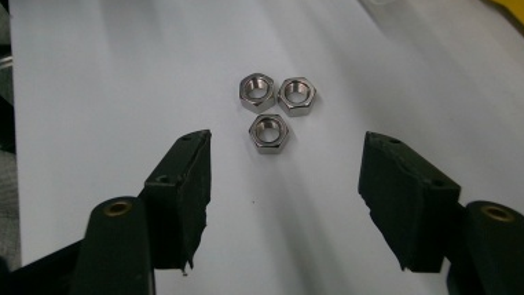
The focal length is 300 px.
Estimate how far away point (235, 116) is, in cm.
19.3
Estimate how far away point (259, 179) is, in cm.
17.5
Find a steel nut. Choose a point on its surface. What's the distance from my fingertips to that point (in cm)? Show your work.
Where the fingertips would meet: pixel (280, 146), depth ≈ 11.2 cm
Steel nut: pixel (296, 95), depth ≈ 19.5 cm
Ahead = object depth − fingertip depth = 19.5 − 11.2 = 8.3 cm
Right of the fingertips ≈ 1.7 cm
Down from the fingertips ≈ -2.8 cm
Total distance = √(ahead² + right² + down²) = √(8.3² + 1.7² + (-2.8)²) = 8.9 cm
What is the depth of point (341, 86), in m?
0.193
